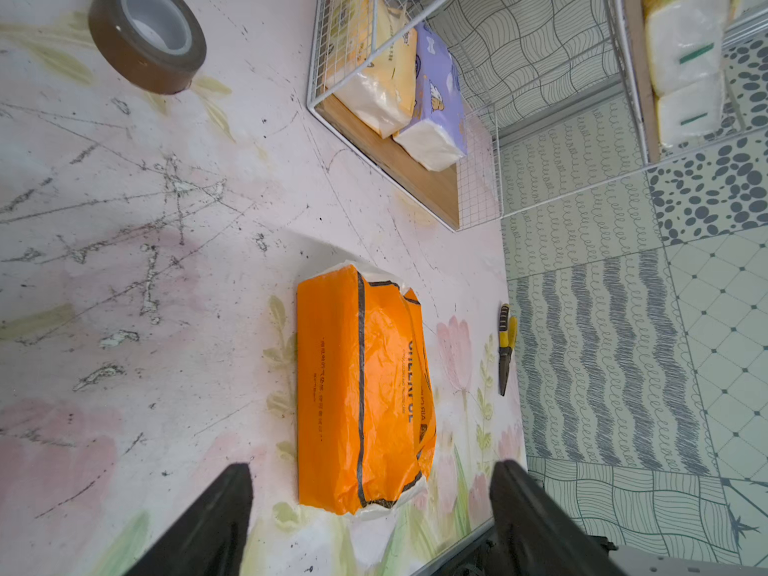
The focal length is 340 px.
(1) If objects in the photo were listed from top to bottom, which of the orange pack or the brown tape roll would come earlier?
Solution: The brown tape roll
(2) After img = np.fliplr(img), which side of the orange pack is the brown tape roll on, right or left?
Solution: Right
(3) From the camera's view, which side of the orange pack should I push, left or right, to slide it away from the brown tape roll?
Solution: Left
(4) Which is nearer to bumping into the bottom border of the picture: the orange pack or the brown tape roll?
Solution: The orange pack
